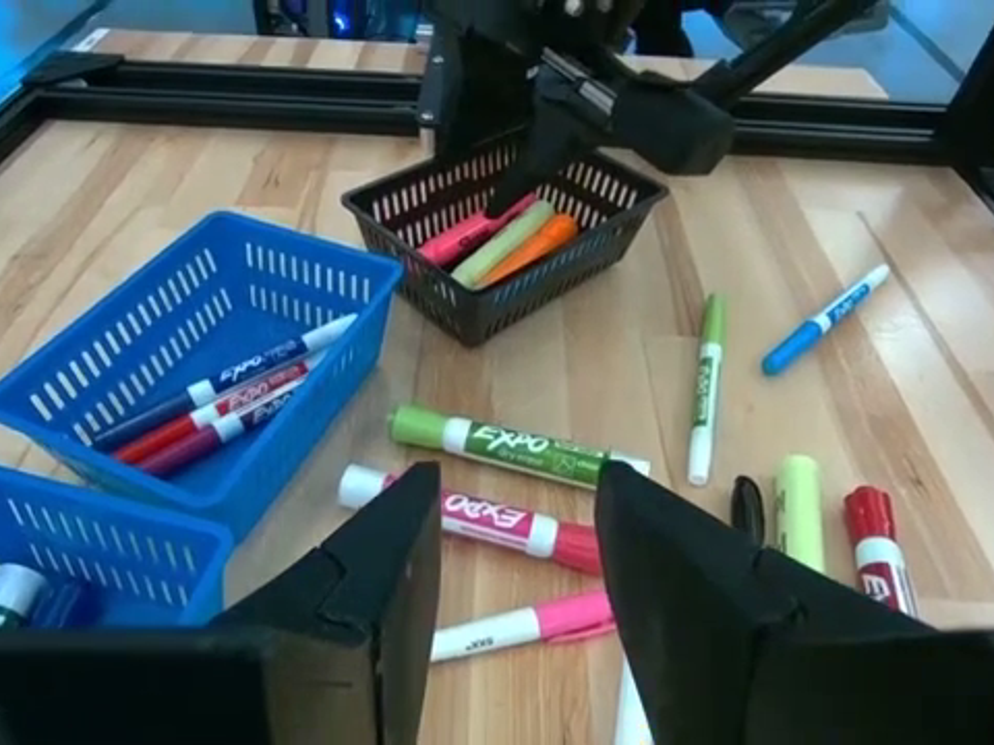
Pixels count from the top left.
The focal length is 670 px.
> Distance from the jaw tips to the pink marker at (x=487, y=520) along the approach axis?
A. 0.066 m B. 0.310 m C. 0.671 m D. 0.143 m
D.
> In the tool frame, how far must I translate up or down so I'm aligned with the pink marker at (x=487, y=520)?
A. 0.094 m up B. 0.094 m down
B.
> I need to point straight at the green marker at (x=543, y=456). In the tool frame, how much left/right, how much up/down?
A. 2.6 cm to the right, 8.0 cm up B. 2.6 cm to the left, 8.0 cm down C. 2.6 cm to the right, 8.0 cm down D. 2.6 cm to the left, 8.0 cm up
C.
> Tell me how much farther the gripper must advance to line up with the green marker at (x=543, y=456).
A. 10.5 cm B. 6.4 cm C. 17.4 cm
C.
